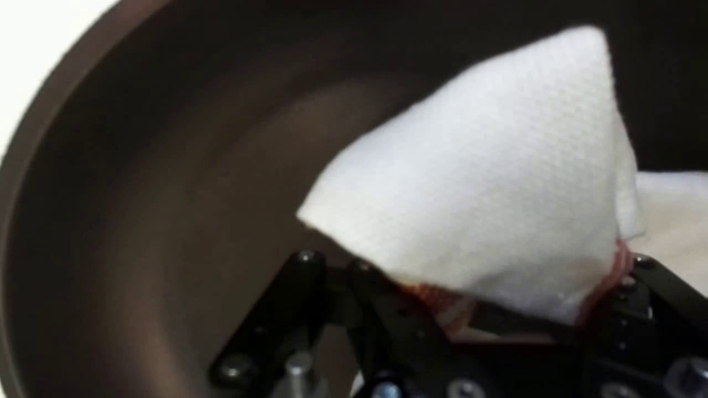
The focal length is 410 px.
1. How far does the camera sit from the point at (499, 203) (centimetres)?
Maybe 11.3 cm.
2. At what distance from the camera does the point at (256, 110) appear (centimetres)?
About 16.7 cm from the camera.
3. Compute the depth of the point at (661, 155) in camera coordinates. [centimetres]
That's 15.7 cm.
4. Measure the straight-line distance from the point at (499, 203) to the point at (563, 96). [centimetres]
About 3.2 cm, straight-line.
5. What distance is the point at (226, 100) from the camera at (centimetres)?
It's about 16.3 cm away.
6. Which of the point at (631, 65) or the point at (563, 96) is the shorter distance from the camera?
The point at (563, 96) is closer to the camera.
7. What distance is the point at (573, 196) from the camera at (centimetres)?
I'd estimate 11.0 cm.
